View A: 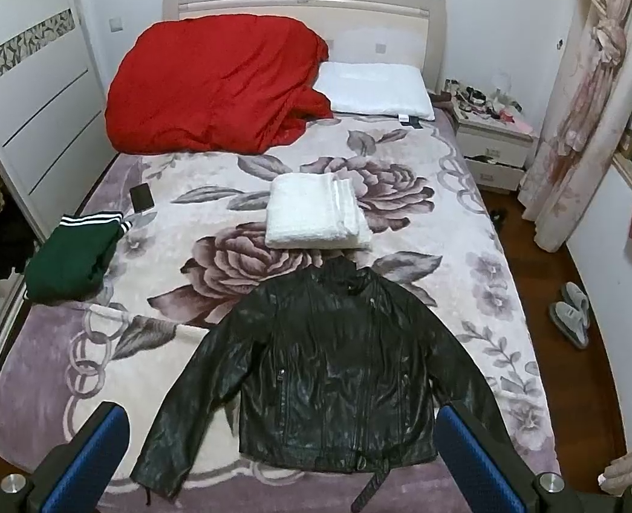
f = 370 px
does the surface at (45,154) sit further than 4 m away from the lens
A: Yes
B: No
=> B
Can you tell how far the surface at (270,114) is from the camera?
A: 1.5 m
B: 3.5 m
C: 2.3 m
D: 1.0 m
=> A
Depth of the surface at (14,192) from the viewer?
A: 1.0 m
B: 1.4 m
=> B
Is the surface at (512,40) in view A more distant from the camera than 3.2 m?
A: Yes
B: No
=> B
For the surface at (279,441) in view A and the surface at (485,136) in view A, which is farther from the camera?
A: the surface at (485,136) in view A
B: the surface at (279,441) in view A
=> A
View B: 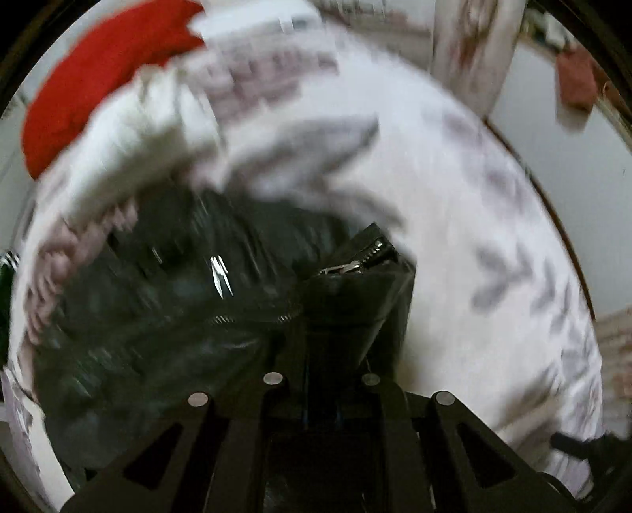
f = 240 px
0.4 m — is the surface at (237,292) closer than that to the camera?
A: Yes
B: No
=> A
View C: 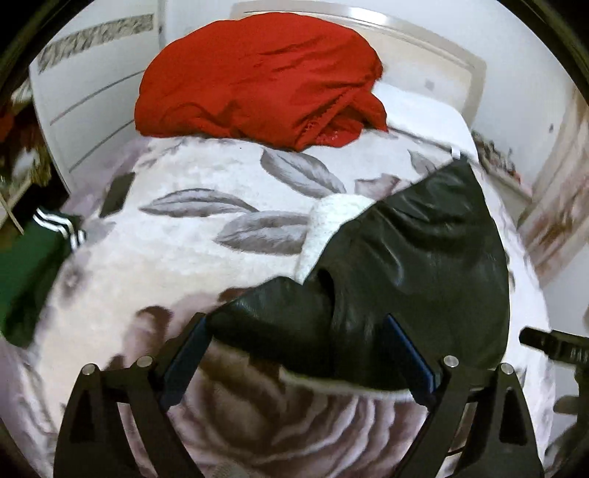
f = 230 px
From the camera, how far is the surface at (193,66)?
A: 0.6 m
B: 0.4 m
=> A
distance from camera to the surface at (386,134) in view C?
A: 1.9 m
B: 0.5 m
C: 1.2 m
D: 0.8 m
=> D
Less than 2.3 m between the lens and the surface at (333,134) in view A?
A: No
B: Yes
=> B
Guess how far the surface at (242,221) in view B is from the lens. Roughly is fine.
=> 0.2 m
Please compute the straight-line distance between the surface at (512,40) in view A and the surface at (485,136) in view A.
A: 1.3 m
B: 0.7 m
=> B
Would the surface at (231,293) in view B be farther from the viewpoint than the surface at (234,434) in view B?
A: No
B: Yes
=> B
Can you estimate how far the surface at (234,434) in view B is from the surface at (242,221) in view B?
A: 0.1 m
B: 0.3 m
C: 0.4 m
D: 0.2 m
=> D
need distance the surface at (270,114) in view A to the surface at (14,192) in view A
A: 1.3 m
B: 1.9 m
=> A
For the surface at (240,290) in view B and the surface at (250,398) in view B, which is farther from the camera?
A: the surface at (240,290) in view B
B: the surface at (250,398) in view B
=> A
